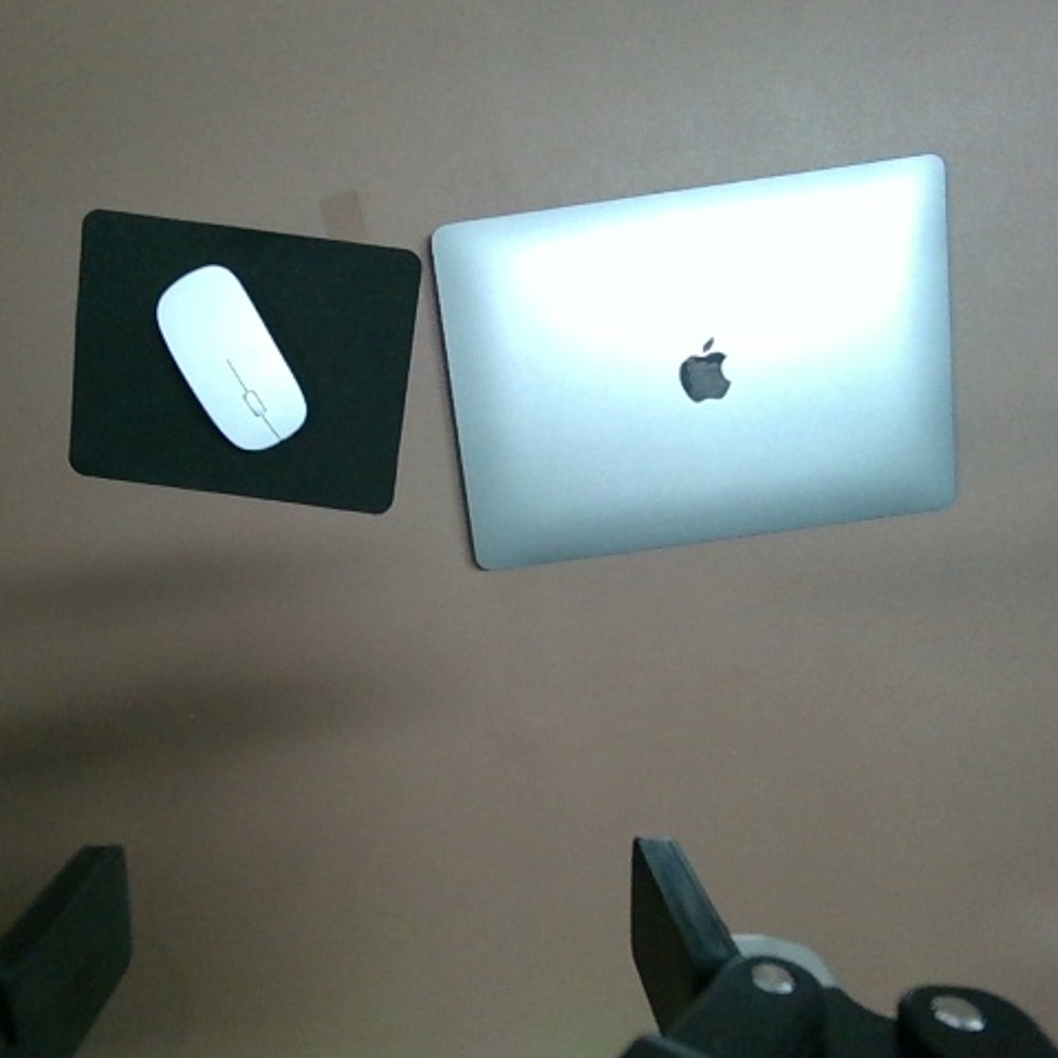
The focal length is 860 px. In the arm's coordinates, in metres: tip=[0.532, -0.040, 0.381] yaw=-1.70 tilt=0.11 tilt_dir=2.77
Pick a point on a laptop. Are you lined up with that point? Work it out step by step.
Laptop: at (699, 364)
Going straight down, the gripper lands at: (438, 516)
Gap right in the picture ≈ 0.160 m
Gap up in the picture ≈ 0.090 m
Picture right, in the arm's axes = (cos(yaw), sin(yaw)) = (cos(-1.70), sin(-1.70)) = (-0.129, -0.992)
Picture up, in the arm's axes = (-sin(yaw), cos(yaw)) = (0.992, -0.129)
Move = gap right * picture right + gap up * picture up = 0.160 * (-0.129, -0.992) + 0.090 * (0.992, -0.129) = (0.069, -0.170) m
New position = tip + move = (0.532, -0.040) + (0.069, -0.170) = (0.601, -0.210) m
Length of the move = sqrt(0.069^2 + (-0.170)^2) = 0.183 m
Lined up (within 0.02 m)? 0.183 >= 0.02, so no
